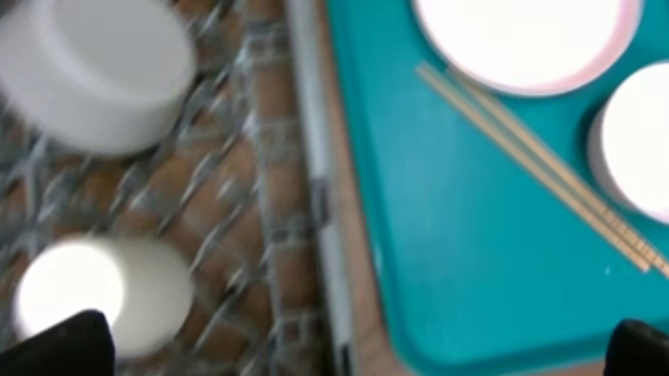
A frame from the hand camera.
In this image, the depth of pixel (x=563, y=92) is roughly 405 mm.
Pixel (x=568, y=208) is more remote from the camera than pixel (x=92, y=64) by 113 mm.
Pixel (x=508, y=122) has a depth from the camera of 402 mm.
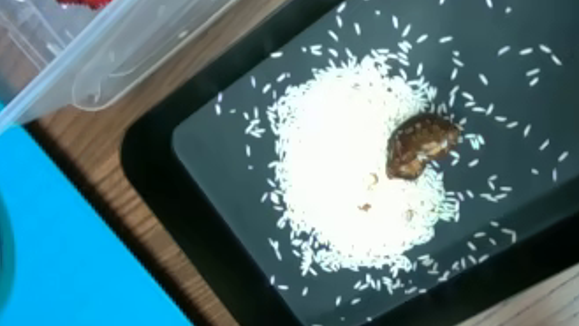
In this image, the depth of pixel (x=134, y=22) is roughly 272 mm.
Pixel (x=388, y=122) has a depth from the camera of 315 mm.
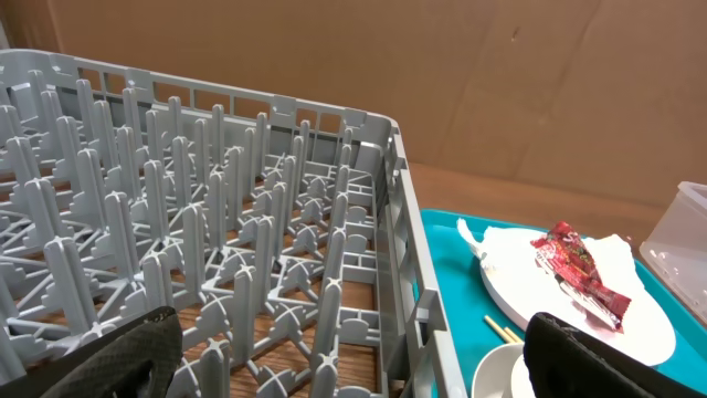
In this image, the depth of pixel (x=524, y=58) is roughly 533 mm.
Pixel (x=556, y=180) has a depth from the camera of 646 mm.
